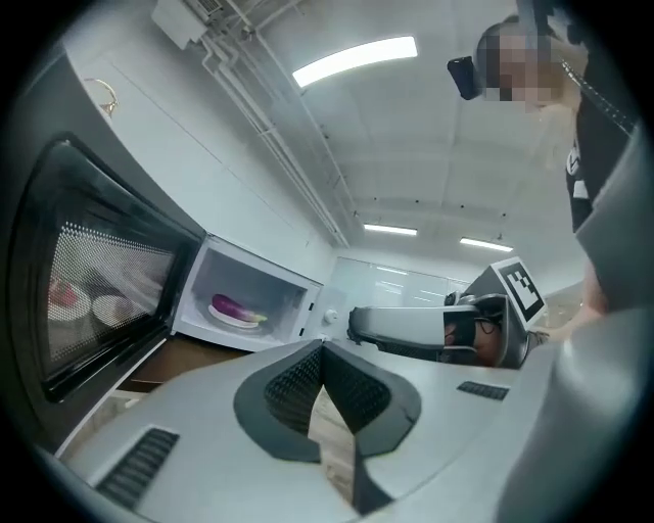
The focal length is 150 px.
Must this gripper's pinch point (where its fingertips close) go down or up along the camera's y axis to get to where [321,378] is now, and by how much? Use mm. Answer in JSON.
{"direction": "down", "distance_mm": 30}

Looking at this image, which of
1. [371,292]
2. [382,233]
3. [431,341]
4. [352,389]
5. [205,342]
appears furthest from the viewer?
[382,233]

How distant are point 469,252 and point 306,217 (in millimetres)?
4395

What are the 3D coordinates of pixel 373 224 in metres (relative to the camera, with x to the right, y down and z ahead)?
(1.071, -0.872, 3.441)

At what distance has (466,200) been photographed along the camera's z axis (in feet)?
8.367

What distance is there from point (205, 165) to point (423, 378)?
8.597 feet

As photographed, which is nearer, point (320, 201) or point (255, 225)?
point (255, 225)

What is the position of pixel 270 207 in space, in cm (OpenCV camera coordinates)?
(-104.0, -98.5, 263.5)

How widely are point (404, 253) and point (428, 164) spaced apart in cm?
232.2

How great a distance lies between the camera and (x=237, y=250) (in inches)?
12.74

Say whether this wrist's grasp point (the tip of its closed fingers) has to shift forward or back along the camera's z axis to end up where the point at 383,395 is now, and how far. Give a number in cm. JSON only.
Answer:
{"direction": "back", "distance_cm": 6.0}

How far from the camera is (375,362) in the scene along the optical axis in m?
0.071

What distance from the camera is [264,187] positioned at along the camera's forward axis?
242.2 centimetres

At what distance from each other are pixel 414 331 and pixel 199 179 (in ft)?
8.334

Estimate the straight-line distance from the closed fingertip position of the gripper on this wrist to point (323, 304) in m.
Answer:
0.331

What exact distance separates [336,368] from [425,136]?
3.200 metres

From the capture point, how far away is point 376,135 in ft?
7.196

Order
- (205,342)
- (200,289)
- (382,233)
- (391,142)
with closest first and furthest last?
(205,342) < (200,289) < (391,142) < (382,233)

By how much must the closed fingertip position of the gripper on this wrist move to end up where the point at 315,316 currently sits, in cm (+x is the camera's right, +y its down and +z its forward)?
(-4.3, 10.3, 31.7)

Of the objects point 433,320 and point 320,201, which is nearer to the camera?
point 433,320

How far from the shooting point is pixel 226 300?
15.50 inches

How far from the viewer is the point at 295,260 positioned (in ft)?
11.348

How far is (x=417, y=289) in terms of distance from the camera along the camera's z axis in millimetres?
3509

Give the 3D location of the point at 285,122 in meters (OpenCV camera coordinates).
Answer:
(-0.698, -2.345, 2.009)

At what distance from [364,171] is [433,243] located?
2695mm

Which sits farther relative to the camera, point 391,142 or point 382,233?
point 382,233

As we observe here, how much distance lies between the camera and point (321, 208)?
3.235m
